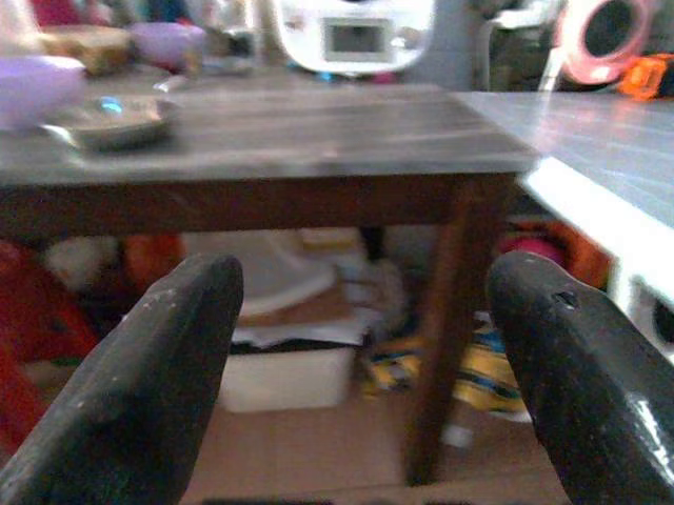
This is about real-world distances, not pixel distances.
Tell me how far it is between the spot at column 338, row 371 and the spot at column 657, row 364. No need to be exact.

Approx. 87 centimetres.

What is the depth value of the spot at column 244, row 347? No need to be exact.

Approx. 84 centimetres.

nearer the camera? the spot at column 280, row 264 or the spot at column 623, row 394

The spot at column 623, row 394.

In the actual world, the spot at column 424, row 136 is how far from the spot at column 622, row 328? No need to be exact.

Approx. 45 centimetres.

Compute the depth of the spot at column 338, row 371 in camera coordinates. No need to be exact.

Approx. 89 centimetres.

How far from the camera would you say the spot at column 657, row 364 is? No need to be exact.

Approx. 6 centimetres.

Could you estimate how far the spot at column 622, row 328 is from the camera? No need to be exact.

Approx. 7 centimetres.

